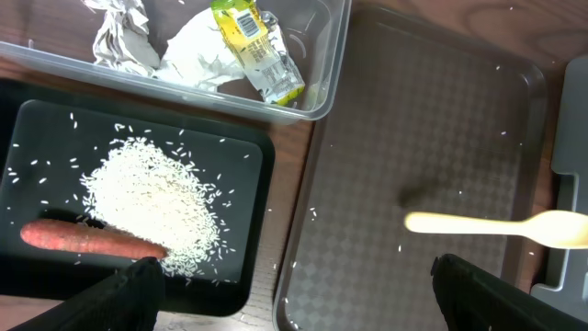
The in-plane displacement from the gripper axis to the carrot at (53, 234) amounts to 23 centimeters to the left and 11 centimeters down.
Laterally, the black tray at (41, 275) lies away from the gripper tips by 25 centimeters to the left.
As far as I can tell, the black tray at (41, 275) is 30 centimeters from the camera.
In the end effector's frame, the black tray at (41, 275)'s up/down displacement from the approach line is 16 centimeters down.
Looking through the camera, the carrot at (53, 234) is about 28 centimeters away.
